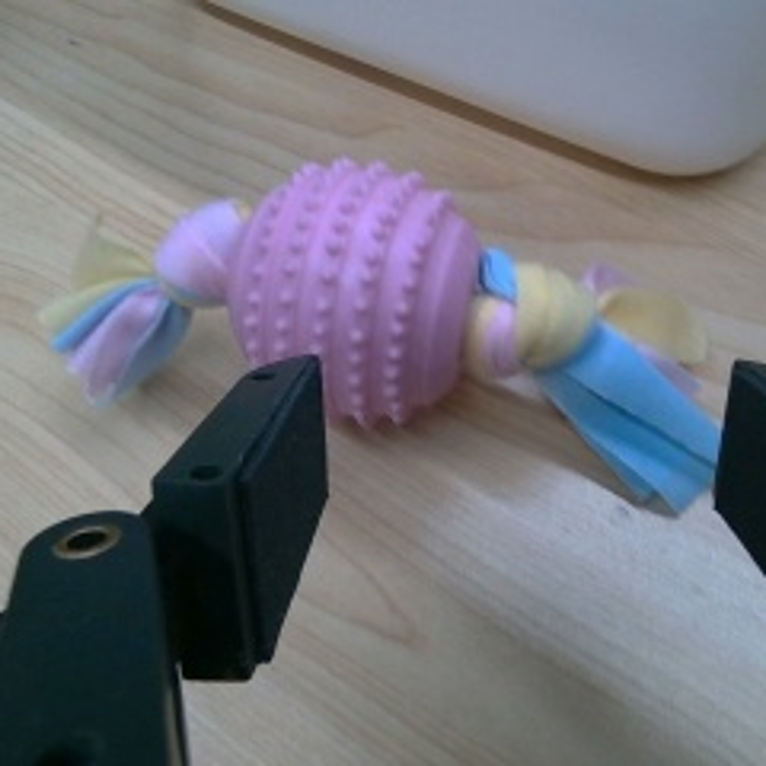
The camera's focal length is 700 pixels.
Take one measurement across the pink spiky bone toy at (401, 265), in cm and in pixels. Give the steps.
True size ~ 5.2 cm
Opposite edges: (372, 423), (419, 175)
Size in pixels = sqrt((419 - 372)**2 + (423 - 175)**2) = 252 px
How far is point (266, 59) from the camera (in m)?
0.252
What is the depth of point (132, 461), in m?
0.169
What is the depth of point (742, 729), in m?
0.133
